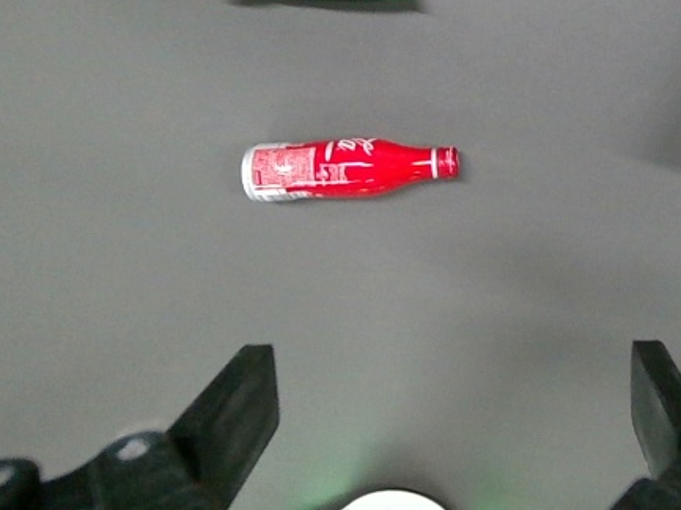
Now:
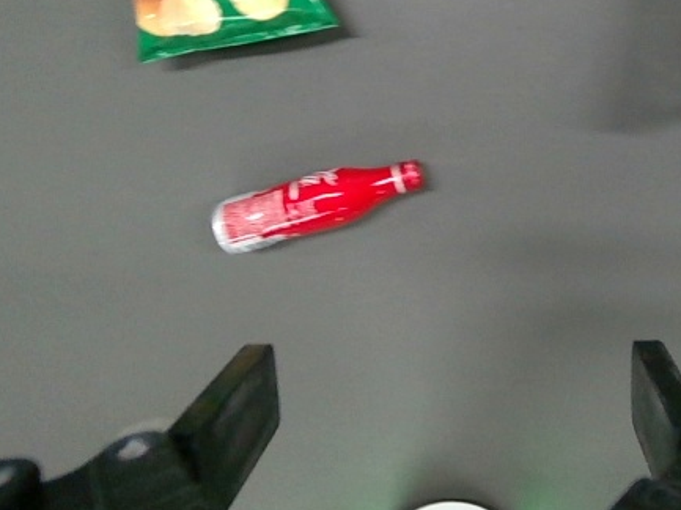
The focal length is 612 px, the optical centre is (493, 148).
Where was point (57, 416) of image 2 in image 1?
out of view
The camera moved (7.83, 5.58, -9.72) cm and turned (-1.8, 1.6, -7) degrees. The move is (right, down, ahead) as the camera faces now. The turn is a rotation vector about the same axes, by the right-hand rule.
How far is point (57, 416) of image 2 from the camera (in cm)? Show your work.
Same point in image 1: out of view, so can't triangulate
Depth ≈ 58.4 cm
